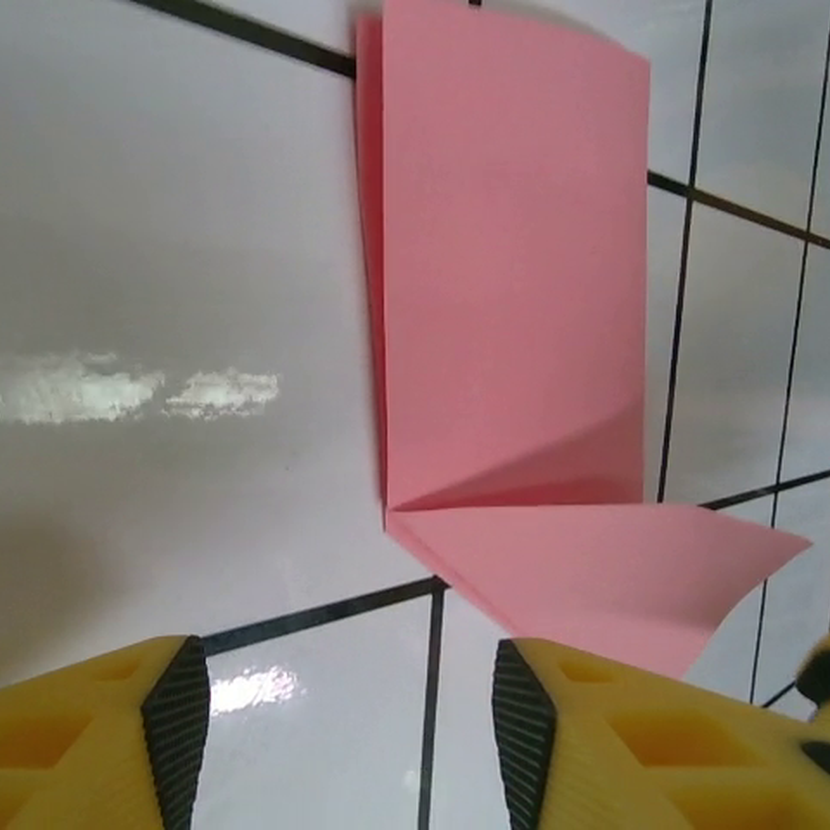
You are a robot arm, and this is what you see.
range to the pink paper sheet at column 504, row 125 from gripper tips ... 11.6 centimeters
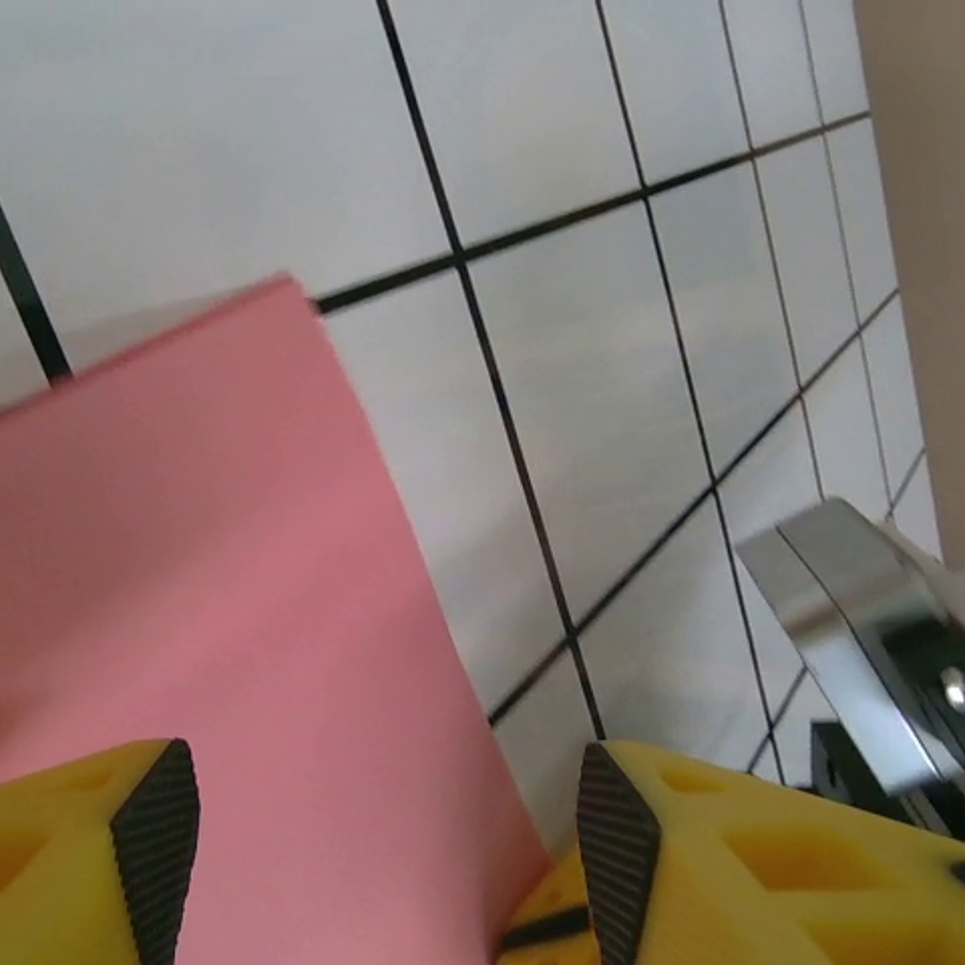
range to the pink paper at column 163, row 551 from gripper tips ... 5.5 centimeters
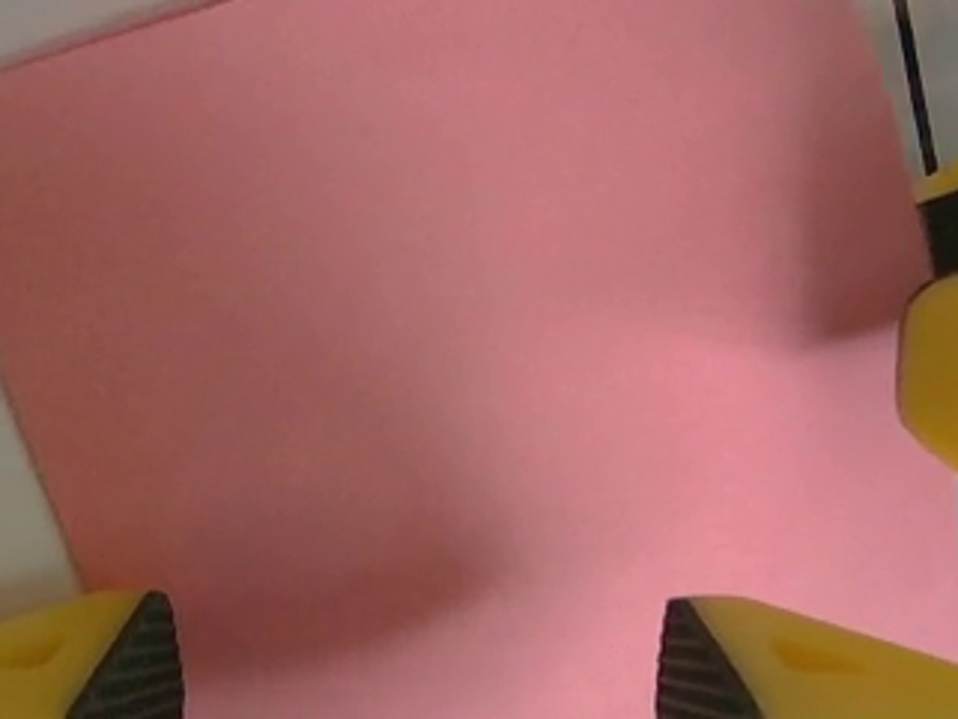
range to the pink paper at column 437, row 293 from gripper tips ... 3.5 centimeters
